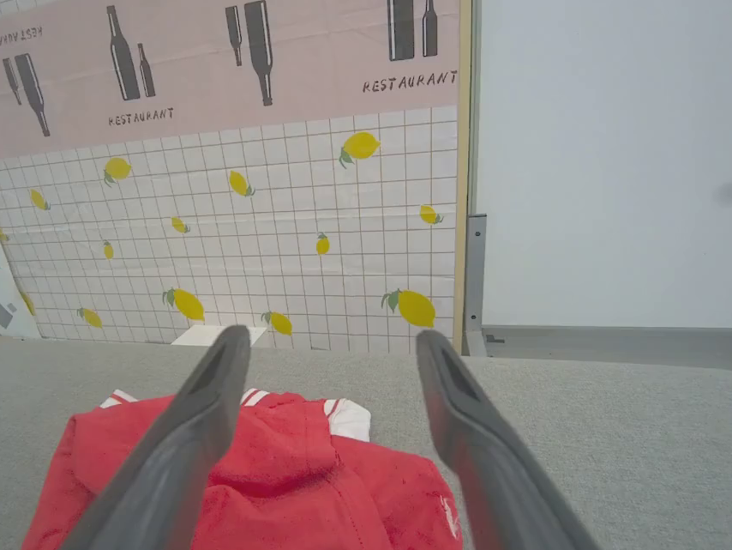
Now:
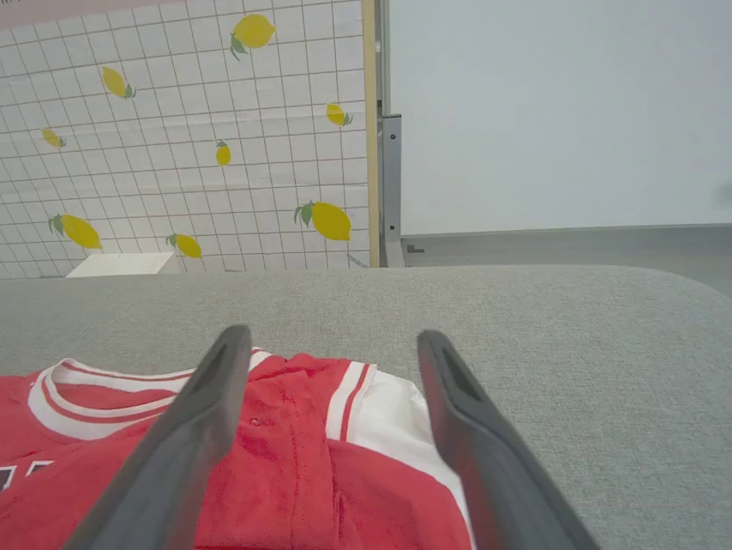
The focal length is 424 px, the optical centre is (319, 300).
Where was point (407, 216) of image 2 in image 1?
[488, 307]
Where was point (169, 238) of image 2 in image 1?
[264, 315]
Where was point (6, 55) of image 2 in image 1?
[153, 158]
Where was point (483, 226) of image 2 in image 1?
[569, 322]
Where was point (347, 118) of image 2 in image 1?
[438, 218]
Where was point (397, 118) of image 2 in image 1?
[482, 218]
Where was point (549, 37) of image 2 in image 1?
[633, 149]
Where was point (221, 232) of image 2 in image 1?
[312, 313]
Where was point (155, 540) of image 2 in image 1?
on the gripper
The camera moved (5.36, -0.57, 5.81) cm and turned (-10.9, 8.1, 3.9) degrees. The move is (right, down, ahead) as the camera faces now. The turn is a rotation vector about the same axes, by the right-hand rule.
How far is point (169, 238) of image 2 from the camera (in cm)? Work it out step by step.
Same point in image 1: (264, 315)
Lens distortion: small
Without the rotation = (264, 315) rotated by (10.9, -8.1, -3.9) degrees = (199, 239)
Parallax in x = 199 − 169 = 30 px
Pixels from centre = 199 − 319 = -120 px
Depth = (focal length × move right − pixels from centre × move ahead) / parallax = (424 × 5.36 − (-120) × 5.81) / 30 = (2272.64 − (-697.2)) / 30 = 2969.84 / 30 = 99.0 cm
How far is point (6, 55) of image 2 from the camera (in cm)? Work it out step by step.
Same point in image 1: (153, 158)
Lens distortion: too large to triangulate
Depth ≈ 78.4 cm
